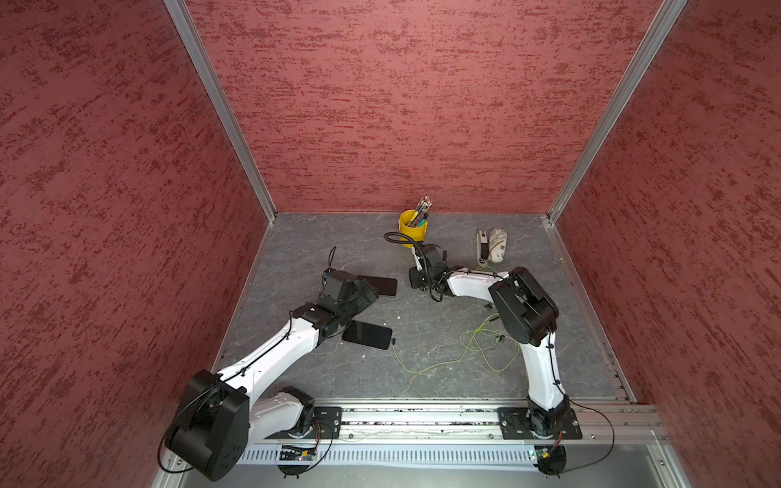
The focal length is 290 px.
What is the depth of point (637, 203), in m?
0.842
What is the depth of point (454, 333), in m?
0.915
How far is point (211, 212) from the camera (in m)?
0.878
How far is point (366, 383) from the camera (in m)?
0.823
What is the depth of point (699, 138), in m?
0.669
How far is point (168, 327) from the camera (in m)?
0.716
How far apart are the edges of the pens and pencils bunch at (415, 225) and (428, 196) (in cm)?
11.5
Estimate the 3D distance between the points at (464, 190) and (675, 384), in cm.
82.8
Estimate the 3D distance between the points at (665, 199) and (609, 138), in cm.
30.8
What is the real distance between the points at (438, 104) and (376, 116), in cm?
19.7
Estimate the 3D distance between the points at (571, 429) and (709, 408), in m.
0.287
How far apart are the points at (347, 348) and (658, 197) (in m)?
0.948
